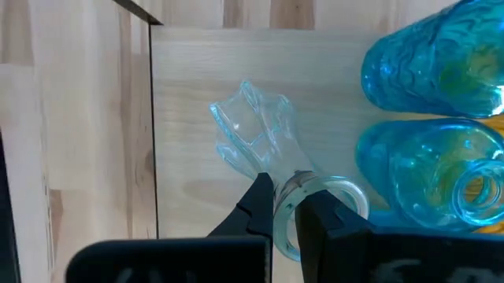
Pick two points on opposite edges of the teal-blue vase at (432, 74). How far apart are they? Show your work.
Real size ~ 5.3 cm
Edges: (432, 15), (432, 112)
Size in pixels = 112 - 15 = 97 px
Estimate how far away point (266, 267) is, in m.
0.04
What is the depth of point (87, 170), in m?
0.27
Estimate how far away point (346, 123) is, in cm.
21.6
